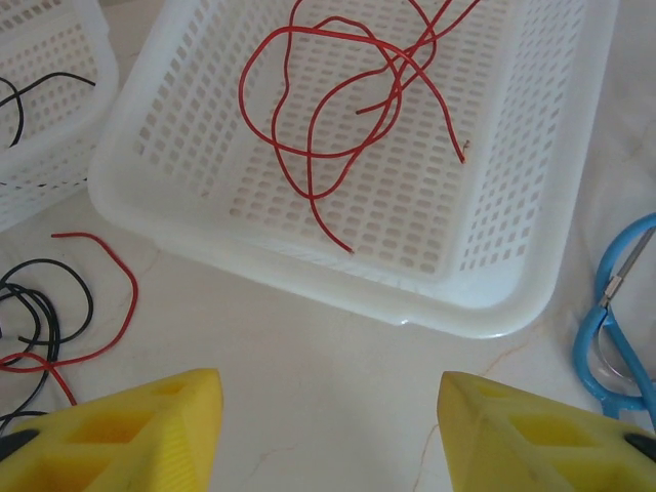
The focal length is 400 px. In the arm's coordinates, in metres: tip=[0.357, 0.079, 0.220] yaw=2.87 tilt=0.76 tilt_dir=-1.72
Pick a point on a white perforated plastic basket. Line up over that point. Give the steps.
White perforated plastic basket: pixel (458, 243)
Spot straight below the gripper: (362, 372)
Error right in the image ~ 0.072 m
Error up in the image ~ 0.091 m
Image right, in the arm's axes = (cos(yaw), sin(yaw)) = (cos(2.87), sin(2.87)) = (-0.963, 0.268)
Image up, in the arm's axes = (-sin(yaw), cos(yaw)) = (-0.268, -0.963)
Move = error right * image right + error up * image up = 0.072 * (-0.963, 0.268) + 0.091 * (-0.268, -0.963) = (-0.094, -0.068) m
Target = tip + move = (0.357, 0.079) + (-0.094, -0.068) = (0.263, 0.011) m
Length of the move = sqrt((-0.094)**2 + (-0.068)**2) = 0.116 m
Already lined up (within 0.02 m)? 0.116 >= 0.02, so no
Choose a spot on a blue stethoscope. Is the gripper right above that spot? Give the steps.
Blue stethoscope: pixel (600, 318)
Spot straight below the gripper: (362, 372)
Error right in the image ~ 0.160 m
Error up in the image ~ 0.035 m
Image right, in the arm's axes = (cos(yaw), sin(yaw)) = (cos(2.87), sin(2.87)) = (-0.963, 0.268)
Image up, in the arm's axes = (-sin(yaw), cos(yaw)) = (-0.268, -0.963)
Move = error right * image right + error up * image up = 0.160 * (-0.963, 0.268) + 0.035 * (-0.268, -0.963) = (-0.163, 0.009) m
Target = tip + move = (0.357, 0.079) + (-0.163, 0.009) = (0.194, 0.088) m
Length of the move = sqrt((-0.163)**2 + 0.009**2) = 0.163 m
Lined up (within 0.02 m)? 0.163 >= 0.02, so no
